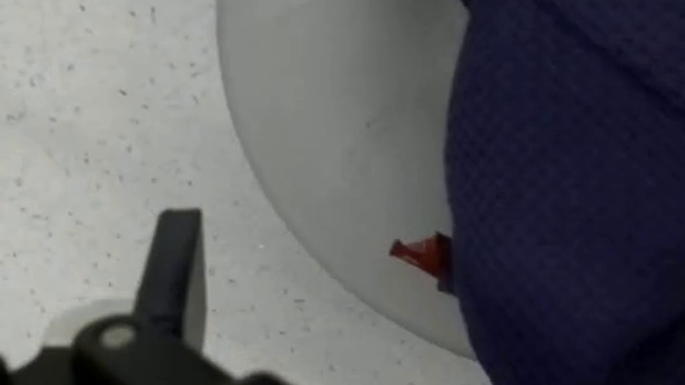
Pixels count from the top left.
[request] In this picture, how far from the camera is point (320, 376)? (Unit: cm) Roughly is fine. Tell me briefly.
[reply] About 39 cm.
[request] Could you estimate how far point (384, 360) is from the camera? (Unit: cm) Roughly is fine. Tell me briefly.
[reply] I'd estimate 38 cm.
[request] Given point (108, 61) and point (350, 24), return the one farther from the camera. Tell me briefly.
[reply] point (108, 61)
